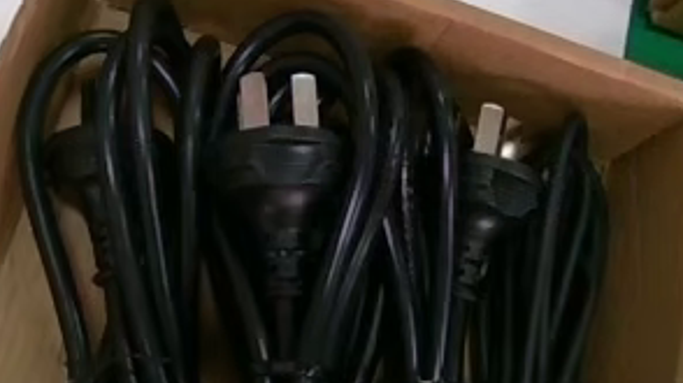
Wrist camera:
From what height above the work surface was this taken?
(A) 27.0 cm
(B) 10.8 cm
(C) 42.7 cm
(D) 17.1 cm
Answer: (A)
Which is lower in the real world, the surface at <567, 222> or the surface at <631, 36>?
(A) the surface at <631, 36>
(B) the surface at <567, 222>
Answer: (A)
